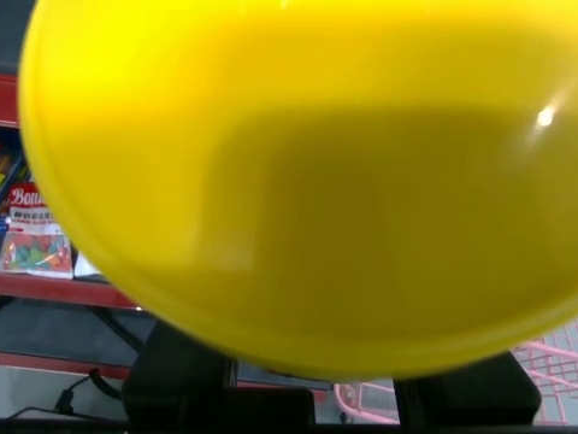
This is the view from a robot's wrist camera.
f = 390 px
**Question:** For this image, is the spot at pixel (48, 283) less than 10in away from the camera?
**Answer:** no

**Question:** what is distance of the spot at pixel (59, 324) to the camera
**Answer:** about 38.2in

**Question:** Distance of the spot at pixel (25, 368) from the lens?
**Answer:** about 38.2in

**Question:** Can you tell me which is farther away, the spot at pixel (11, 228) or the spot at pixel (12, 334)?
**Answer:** the spot at pixel (12, 334)

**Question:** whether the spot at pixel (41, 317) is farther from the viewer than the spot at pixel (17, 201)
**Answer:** yes

